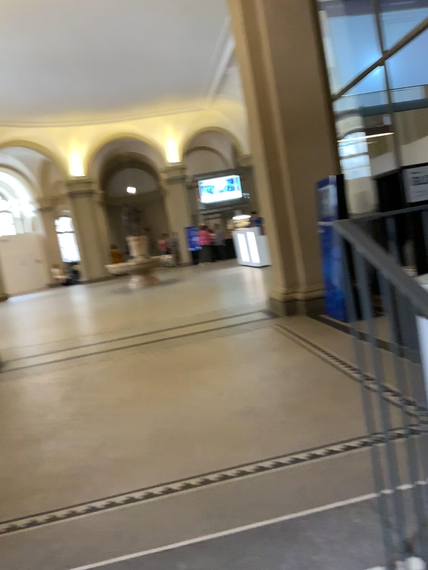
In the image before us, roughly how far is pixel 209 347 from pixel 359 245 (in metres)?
3.42

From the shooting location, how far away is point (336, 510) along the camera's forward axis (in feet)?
5.44

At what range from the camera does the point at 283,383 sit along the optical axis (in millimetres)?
3121

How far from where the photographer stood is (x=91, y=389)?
3732 millimetres

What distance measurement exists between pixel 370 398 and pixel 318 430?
340mm

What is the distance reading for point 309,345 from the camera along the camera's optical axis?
3.97 m

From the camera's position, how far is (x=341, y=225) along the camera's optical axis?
1.26 m

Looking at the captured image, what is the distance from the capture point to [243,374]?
3467 mm

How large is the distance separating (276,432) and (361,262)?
1.44 m

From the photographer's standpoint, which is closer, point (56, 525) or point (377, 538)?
point (377, 538)

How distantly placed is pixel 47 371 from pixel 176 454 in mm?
2666

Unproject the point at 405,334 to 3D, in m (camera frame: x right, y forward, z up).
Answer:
(0.42, 1.05, -0.11)

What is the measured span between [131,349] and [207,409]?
7.42 feet

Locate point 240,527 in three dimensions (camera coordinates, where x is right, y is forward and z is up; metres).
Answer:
(0.09, 1.66, -0.85)

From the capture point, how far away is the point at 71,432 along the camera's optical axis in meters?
2.88

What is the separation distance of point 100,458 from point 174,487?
1.92ft

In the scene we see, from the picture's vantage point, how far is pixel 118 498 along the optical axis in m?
2.00

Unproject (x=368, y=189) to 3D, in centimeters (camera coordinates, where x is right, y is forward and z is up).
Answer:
(114, 356, 70)

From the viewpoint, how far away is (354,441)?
2092 mm
